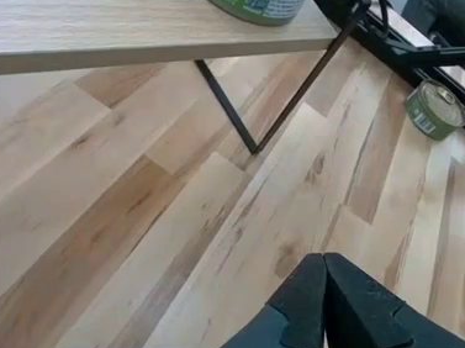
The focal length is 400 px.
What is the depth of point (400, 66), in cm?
61.4
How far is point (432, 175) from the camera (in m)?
0.533
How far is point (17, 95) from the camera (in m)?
0.303
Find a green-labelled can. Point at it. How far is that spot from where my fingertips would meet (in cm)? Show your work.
Where the fingertips would meet: at (327, 273), depth ≈ 11.0 cm
Green-labelled can: at (437, 112), depth ≈ 56.0 cm
Ahead = object depth - fingertip depth = 56.0 - 11.0 = 45.0 cm
Right of the fingertips ≈ 19.6 cm
Down from the fingertips ≈ -14.6 cm
Straight-line distance = √(ahead² + right² + down²) = √(45.0² + 19.6² + (-14.6)²) = 51.2 cm
